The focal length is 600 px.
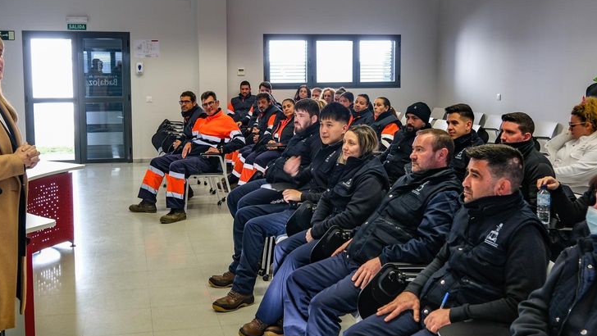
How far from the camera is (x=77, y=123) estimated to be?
9.69 meters

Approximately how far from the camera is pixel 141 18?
9.67 metres

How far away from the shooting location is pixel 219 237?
18.0ft

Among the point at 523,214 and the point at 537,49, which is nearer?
the point at 523,214

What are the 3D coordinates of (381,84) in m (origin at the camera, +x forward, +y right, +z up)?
(11.09, 1.54, 1.57)

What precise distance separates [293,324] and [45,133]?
8.09 metres

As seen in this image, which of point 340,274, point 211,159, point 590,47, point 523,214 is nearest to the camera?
point 523,214

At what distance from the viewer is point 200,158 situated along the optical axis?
6349 mm

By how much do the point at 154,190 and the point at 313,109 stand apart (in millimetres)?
2414

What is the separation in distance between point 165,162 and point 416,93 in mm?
6208

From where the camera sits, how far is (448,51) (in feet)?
35.6

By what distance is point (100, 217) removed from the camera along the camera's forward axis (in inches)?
244

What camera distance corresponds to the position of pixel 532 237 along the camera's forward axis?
87.3 inches

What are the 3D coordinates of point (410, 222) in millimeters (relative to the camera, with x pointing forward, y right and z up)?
(2902, 534, -259)

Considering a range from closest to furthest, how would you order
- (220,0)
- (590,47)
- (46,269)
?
(46,269) < (590,47) < (220,0)

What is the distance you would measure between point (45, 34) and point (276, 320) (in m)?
7.81

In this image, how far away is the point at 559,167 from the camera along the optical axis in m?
4.71

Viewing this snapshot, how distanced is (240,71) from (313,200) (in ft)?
22.1

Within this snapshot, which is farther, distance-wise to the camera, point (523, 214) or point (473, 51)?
point (473, 51)

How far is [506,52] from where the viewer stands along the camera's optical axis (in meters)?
9.22

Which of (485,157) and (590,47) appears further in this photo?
(590,47)

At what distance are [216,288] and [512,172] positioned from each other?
2468 mm

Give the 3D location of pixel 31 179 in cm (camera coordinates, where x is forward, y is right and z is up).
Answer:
(400, -182, -7)
